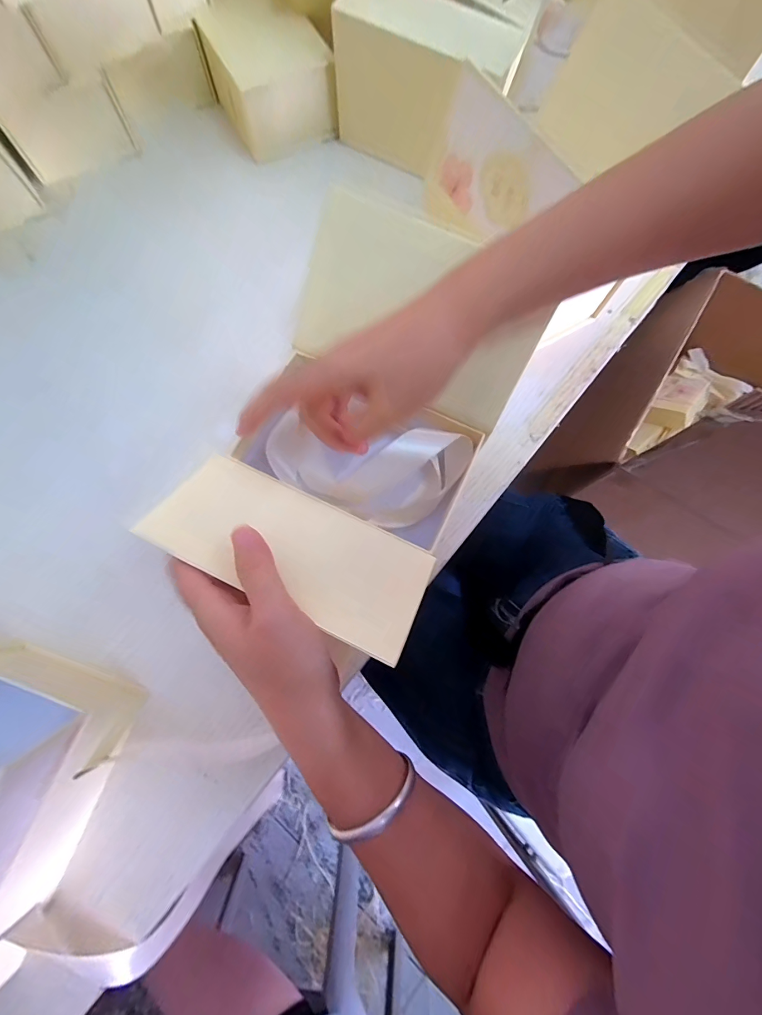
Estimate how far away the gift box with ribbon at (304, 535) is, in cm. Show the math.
Opposite edges: (422, 219), (231, 585)
Actual size ≈ 27.8 cm
Size in pixels = √((422 - 231)² + (585 - 219)²) = 413 px
Focal length ≈ 390 px
Depth = focal length × actual size / size in pixels = 390 × 27.8 / 413 = 26.3 cm
